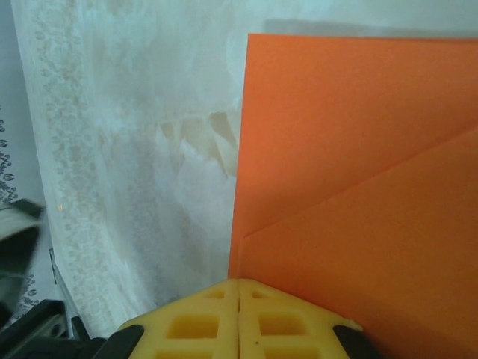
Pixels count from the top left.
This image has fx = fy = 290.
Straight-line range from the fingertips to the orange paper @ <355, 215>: 5 centimetres.
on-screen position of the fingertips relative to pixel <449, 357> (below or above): Above.
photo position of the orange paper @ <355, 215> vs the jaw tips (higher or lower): Higher.
